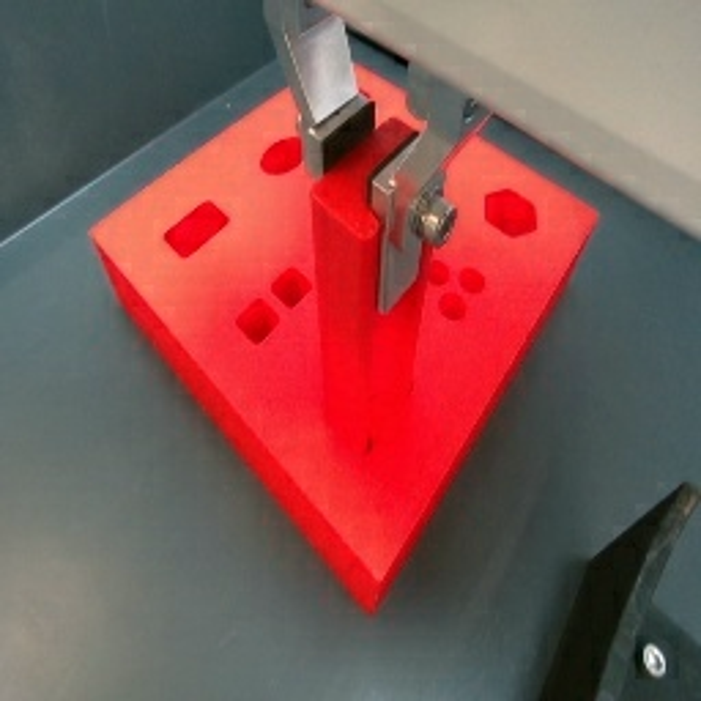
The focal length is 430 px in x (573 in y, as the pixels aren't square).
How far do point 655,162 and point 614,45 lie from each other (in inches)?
0.56

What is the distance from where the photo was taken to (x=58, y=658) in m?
0.195

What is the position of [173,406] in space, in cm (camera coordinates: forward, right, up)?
(25.8, -10.2, -2.6)

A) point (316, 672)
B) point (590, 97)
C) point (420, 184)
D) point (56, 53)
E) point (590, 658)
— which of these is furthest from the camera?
point (56, 53)

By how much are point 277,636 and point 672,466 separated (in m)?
0.232

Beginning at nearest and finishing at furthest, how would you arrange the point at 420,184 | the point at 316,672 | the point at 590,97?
1. the point at 590,97
2. the point at 420,184
3. the point at 316,672

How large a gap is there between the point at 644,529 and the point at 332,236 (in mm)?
157

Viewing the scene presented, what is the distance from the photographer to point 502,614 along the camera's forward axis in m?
0.208

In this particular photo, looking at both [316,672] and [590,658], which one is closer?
[590,658]

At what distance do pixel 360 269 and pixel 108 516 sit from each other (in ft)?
0.604

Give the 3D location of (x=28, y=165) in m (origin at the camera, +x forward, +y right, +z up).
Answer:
(0.319, -0.237, 0.104)

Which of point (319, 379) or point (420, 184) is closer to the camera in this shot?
point (420, 184)

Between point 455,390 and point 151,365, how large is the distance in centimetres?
18.8

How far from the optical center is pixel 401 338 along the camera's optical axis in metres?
0.166

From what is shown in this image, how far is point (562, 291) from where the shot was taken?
11.36 inches

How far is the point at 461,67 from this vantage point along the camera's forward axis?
77 mm

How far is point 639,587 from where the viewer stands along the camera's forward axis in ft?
0.516

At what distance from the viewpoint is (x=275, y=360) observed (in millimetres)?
214

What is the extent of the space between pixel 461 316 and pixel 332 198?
13.4cm

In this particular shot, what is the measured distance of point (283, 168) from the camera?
31.0 cm

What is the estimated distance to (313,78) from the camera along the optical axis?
120 mm

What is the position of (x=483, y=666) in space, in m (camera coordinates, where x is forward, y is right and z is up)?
(0.197, 0.066, -0.111)

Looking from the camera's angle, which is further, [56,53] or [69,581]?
[56,53]
